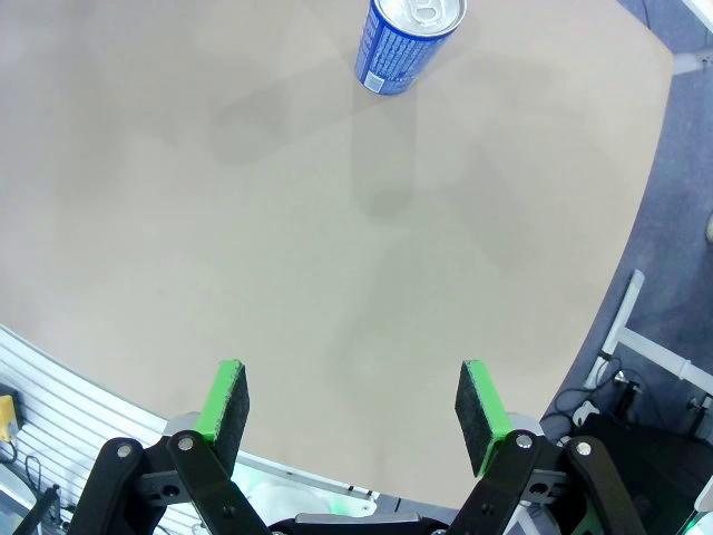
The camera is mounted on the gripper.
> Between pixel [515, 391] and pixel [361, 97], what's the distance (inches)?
12.4 in
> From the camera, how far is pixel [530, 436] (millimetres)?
94 mm
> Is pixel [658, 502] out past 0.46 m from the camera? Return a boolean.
true
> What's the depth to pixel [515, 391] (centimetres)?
37.6 cm
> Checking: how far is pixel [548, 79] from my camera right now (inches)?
12.6 in
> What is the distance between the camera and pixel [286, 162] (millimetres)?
321 mm
